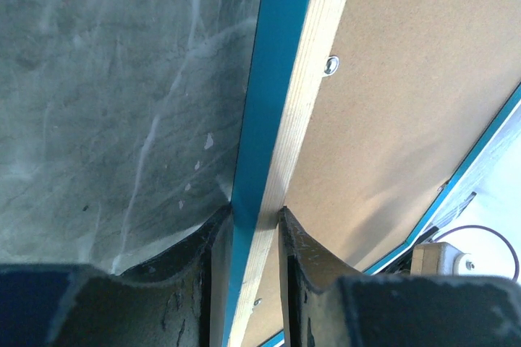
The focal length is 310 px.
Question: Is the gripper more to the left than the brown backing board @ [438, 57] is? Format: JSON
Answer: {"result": true}

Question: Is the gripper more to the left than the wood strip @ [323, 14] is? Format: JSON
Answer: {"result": true}

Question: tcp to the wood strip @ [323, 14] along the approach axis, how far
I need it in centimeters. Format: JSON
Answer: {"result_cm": 1.5}

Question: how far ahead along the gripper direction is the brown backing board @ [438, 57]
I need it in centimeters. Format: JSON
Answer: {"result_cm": 9.9}

